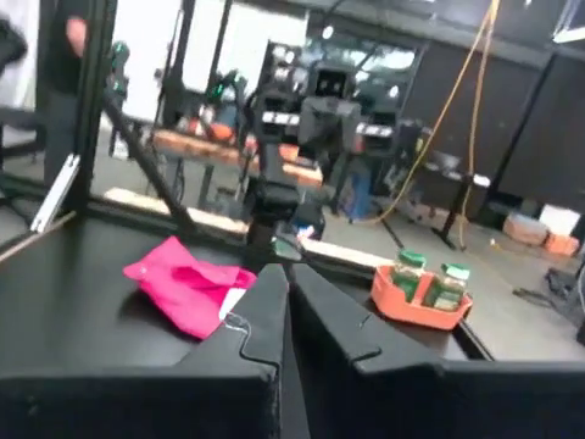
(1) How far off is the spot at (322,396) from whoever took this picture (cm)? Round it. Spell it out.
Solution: eight centimetres
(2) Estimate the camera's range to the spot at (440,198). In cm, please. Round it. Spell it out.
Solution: four hundred fifty-seven centimetres
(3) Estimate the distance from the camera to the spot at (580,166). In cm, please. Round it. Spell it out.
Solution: four hundred fifty-eight centimetres
